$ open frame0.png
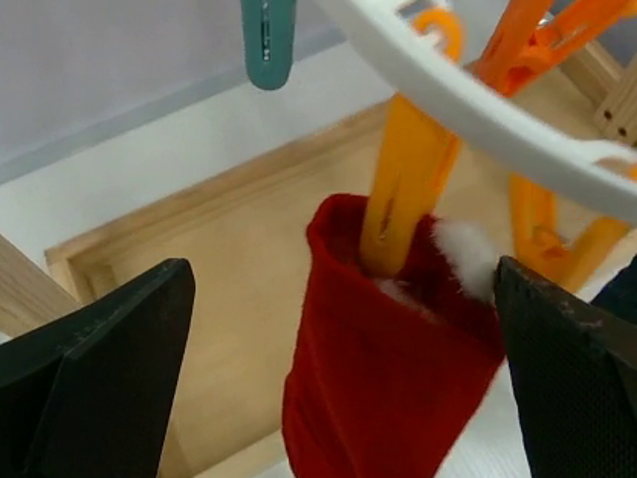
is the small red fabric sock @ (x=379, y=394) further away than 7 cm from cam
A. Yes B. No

A

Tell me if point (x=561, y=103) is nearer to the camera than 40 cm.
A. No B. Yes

A

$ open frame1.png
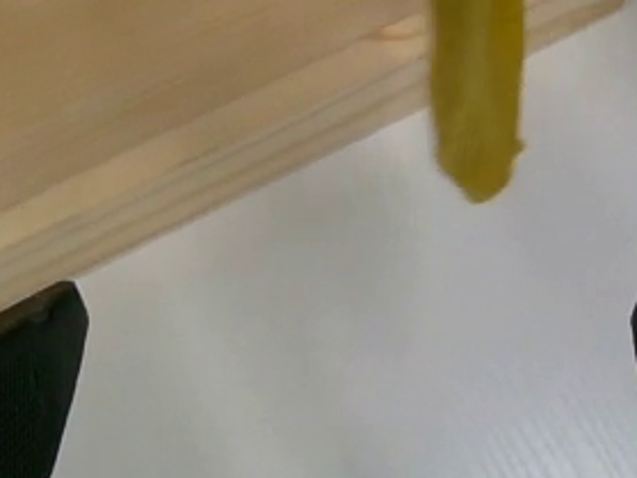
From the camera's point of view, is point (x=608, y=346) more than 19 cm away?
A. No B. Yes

B

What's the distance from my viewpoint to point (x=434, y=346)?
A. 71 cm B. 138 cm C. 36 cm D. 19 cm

C

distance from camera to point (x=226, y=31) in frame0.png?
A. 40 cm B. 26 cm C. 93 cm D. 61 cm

D

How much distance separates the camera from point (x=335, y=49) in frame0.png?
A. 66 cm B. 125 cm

A

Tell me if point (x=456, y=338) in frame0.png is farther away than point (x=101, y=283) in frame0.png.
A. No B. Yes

A

